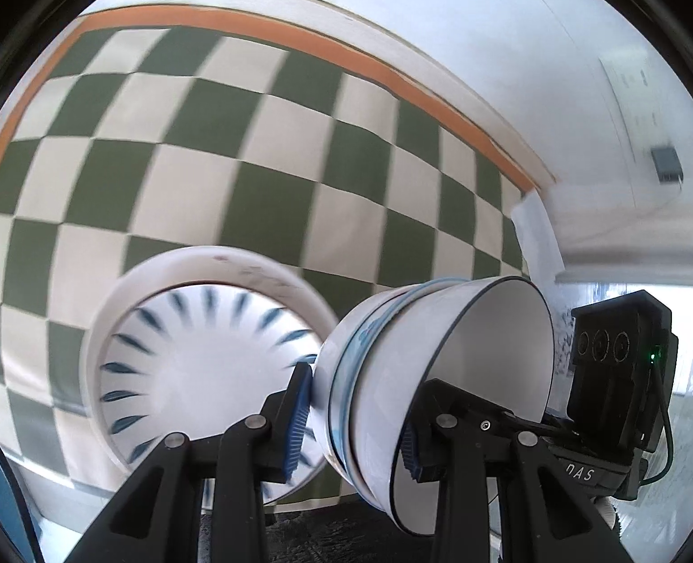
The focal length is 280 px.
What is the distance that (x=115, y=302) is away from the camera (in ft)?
0.403

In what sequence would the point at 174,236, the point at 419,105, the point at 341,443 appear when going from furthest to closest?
the point at 419,105, the point at 174,236, the point at 341,443

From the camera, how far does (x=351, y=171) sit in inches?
9.98

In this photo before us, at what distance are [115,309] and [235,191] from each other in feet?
0.425

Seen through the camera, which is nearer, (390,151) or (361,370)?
(361,370)

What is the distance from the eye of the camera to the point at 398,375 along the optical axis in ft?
0.270

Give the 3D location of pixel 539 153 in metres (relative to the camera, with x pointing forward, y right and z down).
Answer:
(0.389, 0.368, -0.250)

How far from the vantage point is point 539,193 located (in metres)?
0.480

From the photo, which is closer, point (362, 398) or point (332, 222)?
point (362, 398)

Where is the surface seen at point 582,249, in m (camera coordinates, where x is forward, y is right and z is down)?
(0.417, 0.496, -0.076)

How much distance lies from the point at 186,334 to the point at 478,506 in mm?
187

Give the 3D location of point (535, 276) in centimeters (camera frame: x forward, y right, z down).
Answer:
(43.1, 35.8, -1.4)

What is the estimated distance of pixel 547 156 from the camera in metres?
0.387

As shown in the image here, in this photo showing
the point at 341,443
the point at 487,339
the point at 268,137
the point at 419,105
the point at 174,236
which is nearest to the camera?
the point at 341,443

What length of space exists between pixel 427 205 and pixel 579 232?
41.9 cm

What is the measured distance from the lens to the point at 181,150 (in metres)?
0.180

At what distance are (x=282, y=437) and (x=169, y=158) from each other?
221 millimetres

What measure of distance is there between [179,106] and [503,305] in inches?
11.26

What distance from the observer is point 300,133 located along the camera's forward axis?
0.752 ft

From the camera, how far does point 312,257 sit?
0.234 metres

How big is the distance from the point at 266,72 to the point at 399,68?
18.8 centimetres

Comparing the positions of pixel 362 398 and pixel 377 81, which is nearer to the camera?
pixel 362 398

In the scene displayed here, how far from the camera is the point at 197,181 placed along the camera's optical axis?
0.616 feet
